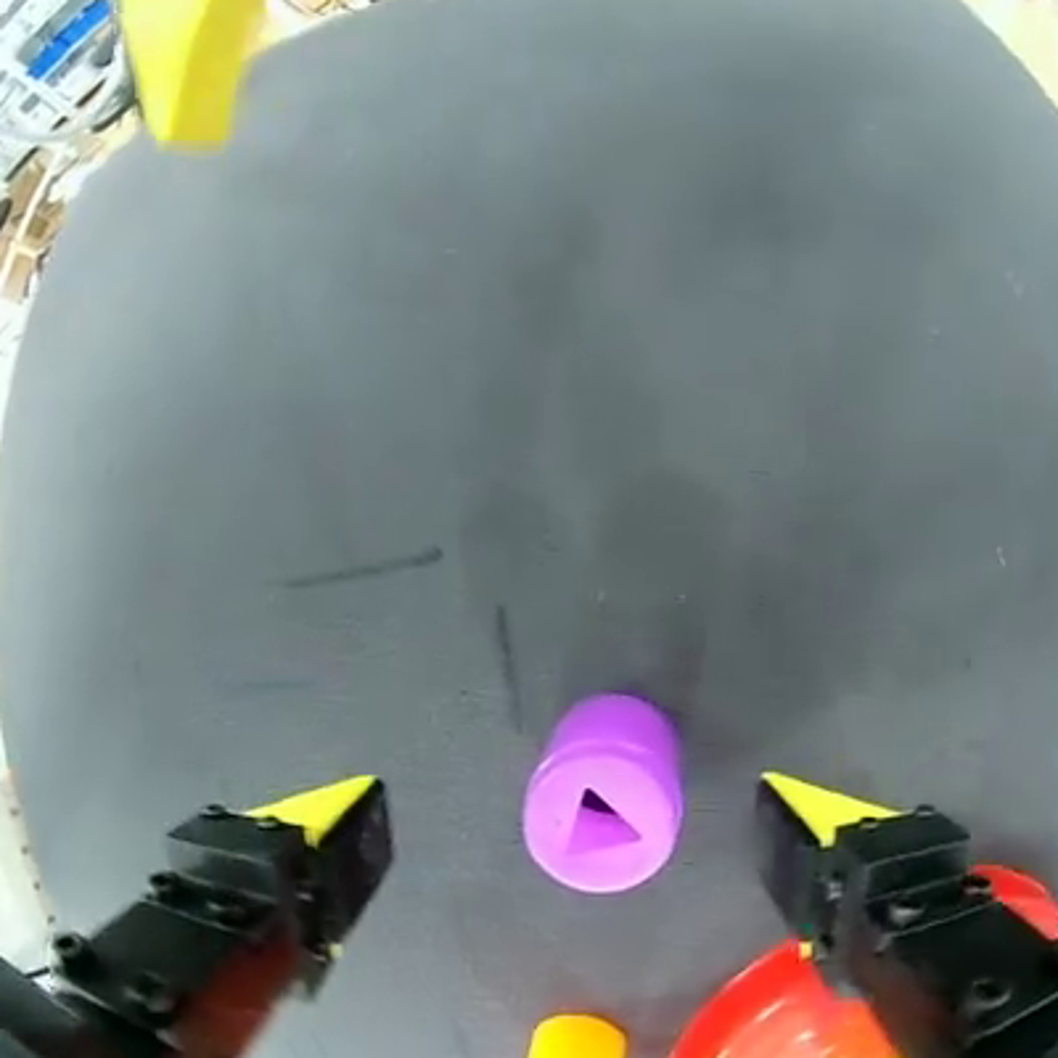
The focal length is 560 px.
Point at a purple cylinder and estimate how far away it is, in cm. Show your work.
Location: (601, 815)
Edges: (527, 793), (681, 793)
Size in the image = 681 - 527 = 154 px
True size ≈ 2.9 cm
Distance = focal length · true size / size in the image = 560 · 2.9 / 154 = 10.5 cm
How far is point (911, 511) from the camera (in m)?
0.140
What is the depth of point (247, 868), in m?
0.058
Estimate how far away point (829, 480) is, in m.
0.143
